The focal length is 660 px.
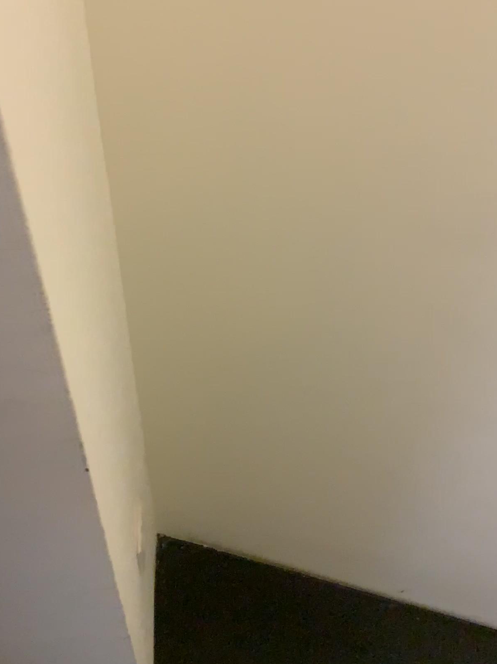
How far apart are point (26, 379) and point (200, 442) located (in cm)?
73

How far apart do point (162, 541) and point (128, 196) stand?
0.92 metres

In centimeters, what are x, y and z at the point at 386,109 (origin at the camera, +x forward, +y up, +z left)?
(68, 23, -14)

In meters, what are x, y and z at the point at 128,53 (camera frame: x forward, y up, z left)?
(0.72, 0.31, 0.13)

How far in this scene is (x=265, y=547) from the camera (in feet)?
4.77

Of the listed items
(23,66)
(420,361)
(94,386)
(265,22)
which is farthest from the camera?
(420,361)

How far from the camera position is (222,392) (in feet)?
3.64

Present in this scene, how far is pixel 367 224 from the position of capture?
79 centimetres

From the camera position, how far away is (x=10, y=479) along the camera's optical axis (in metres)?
0.63

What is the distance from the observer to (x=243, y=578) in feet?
4.80

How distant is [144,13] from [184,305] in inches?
16.6

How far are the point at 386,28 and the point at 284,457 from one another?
77 centimetres

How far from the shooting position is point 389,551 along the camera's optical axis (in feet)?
4.31

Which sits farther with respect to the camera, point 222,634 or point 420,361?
point 222,634

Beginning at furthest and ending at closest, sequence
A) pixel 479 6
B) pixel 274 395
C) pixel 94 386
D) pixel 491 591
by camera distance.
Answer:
1. pixel 491 591
2. pixel 274 395
3. pixel 94 386
4. pixel 479 6

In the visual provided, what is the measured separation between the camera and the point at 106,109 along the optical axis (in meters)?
0.77

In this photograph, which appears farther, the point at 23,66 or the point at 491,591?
the point at 491,591

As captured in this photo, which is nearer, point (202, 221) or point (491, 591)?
point (202, 221)

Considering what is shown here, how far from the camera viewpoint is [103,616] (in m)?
0.88

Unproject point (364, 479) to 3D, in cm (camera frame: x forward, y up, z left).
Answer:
(117, -26, -20)

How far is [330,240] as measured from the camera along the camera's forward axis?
83 cm

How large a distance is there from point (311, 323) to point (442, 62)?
0.41 meters

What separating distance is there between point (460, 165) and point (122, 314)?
0.54 metres
